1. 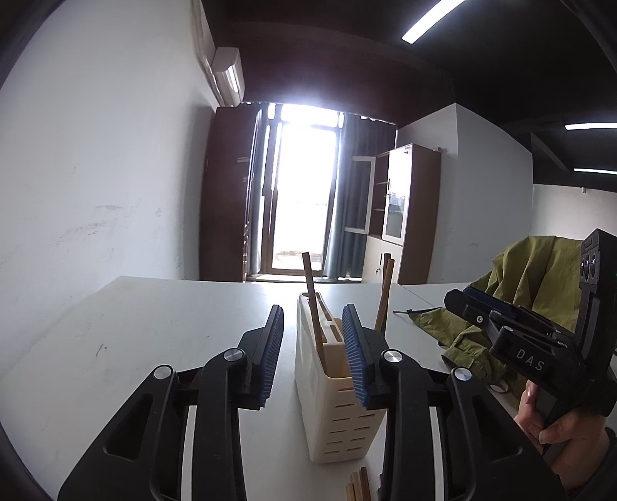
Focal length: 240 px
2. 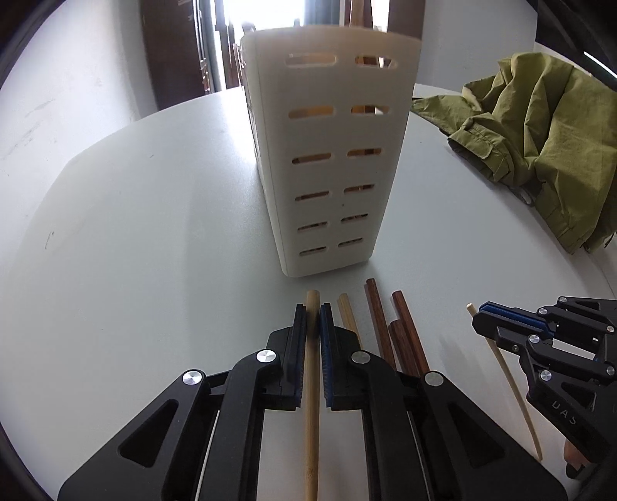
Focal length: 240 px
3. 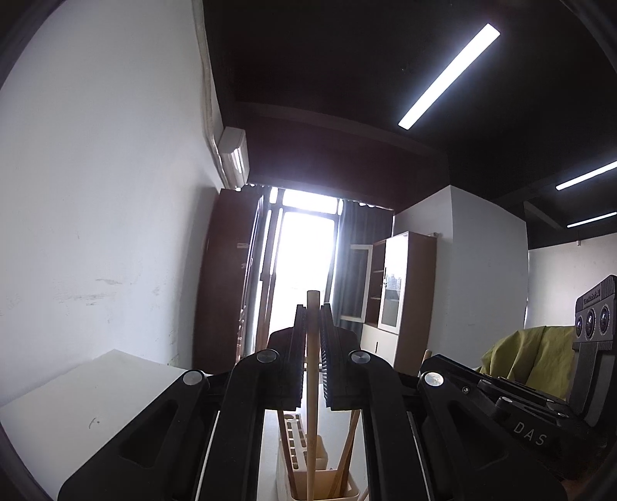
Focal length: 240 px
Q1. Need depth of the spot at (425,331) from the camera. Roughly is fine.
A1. 2.2 m

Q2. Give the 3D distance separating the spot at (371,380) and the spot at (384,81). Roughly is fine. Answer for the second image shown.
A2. 0.1 m

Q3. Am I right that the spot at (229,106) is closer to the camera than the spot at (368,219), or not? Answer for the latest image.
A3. yes

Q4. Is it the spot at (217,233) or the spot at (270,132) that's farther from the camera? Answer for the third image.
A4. the spot at (270,132)

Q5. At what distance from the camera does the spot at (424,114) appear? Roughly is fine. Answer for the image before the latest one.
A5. 0.4 m

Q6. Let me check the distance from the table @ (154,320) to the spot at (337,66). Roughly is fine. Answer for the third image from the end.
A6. 3.0 m

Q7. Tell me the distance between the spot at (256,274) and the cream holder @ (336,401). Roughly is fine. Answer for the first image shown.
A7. 3.2 m

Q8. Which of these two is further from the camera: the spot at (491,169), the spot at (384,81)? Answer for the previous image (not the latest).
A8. the spot at (491,169)

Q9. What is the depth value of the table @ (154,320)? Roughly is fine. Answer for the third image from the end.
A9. 0.5 m

